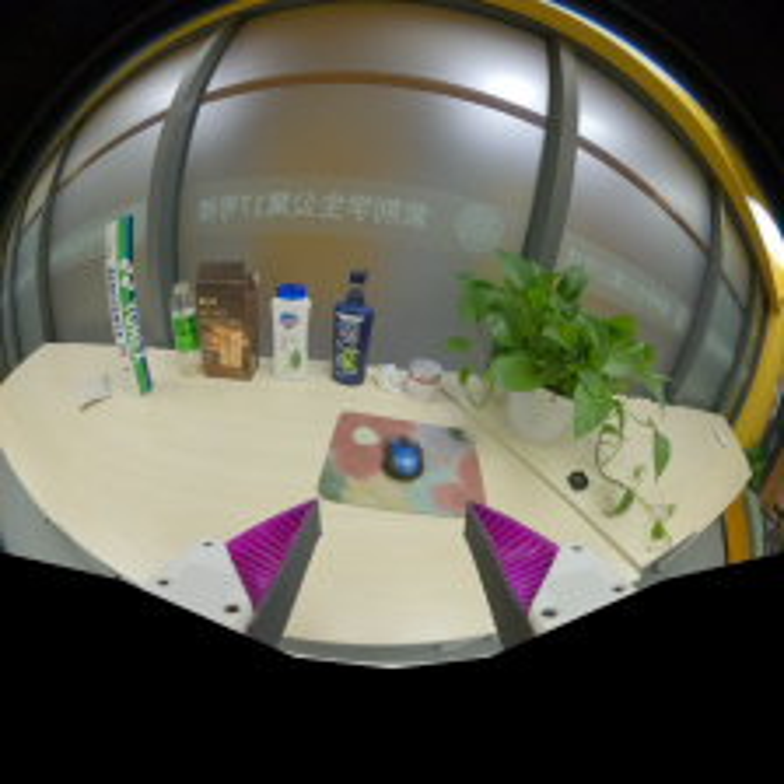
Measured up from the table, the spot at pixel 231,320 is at 140 millimetres.
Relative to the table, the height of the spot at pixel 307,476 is 0 millimetres.
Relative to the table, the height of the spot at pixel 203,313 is 151 millimetres.
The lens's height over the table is 363 millimetres.
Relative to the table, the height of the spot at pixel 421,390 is 31 millimetres.
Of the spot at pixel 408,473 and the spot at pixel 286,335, the spot at pixel 286,335 is higher.
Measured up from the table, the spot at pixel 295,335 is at 109 millimetres.
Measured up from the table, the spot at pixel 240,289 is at 204 millimetres.
